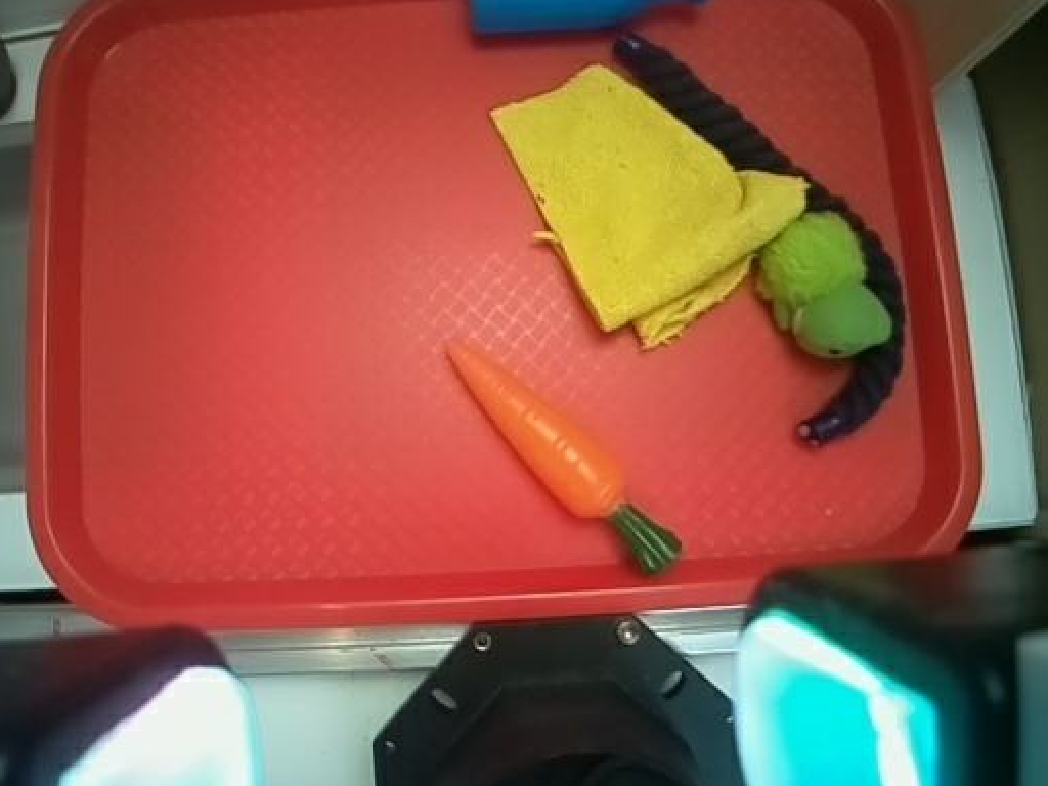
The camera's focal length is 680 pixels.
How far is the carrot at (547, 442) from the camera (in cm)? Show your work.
Physical size ≈ 12.4 cm
Edge pixels: (449, 344), (670, 566)
Apparent size = √((670 − 449)² + (566 − 344)²) = 313 px
Depth = focal length × physical size / apparent size = 680 × 12.4 / 313 = 26.9 cm
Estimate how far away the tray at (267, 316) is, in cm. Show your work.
Physical size ≈ 24.5 cm
Edge pixels: (477, 41), (513, 617)
Apparent size = √((513 − 477)² + (617 − 41)²) = 577 px
Depth = focal length × physical size / apparent size = 680 × 24.5 / 577 = 28.9 cm
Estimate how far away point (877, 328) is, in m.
0.26
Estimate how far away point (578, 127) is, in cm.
28.1
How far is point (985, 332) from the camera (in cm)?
29.3
